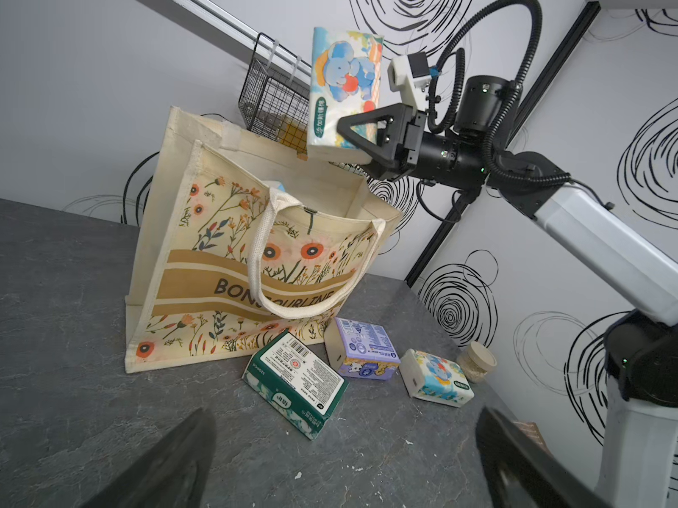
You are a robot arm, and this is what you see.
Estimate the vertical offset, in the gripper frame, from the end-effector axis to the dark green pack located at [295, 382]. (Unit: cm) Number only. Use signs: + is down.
25.5

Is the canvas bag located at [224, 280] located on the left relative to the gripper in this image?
Yes

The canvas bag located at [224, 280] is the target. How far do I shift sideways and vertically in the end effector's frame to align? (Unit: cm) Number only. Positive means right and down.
-16.8, 11.6

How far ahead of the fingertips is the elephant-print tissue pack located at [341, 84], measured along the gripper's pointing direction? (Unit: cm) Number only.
33.6

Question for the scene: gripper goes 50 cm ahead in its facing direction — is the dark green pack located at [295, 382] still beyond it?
No

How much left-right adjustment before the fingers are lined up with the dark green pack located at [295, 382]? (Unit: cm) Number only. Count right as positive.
-7.6

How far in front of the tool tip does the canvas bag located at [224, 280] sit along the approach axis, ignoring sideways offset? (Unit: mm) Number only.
273

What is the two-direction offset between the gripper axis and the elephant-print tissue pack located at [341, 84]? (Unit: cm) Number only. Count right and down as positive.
-0.6, -10.8

